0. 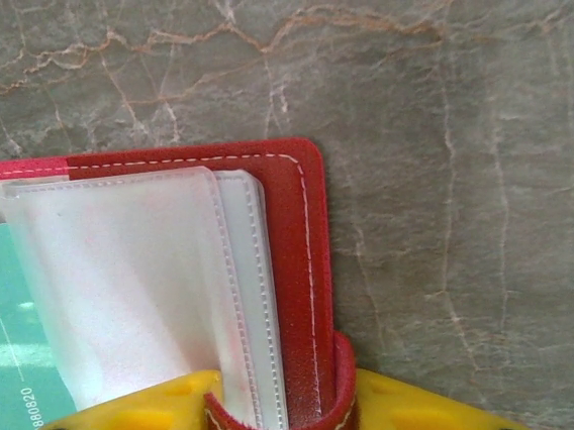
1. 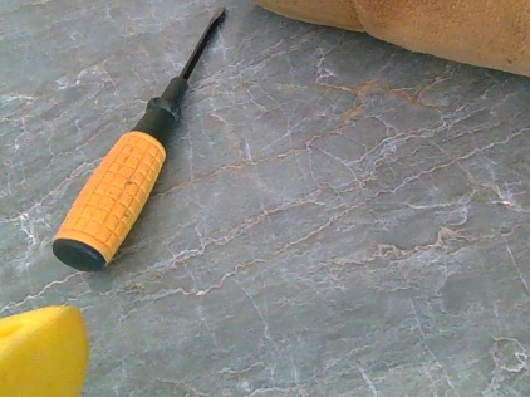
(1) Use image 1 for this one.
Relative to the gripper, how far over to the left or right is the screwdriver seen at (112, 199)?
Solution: left by 3.1 inches
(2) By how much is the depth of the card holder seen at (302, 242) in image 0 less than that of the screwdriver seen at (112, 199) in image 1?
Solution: 3.9 inches
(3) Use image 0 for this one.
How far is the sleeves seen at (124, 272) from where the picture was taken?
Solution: 3.3 inches
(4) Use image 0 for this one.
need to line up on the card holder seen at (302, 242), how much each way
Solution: right by 0.2 inches and up by 1.5 inches
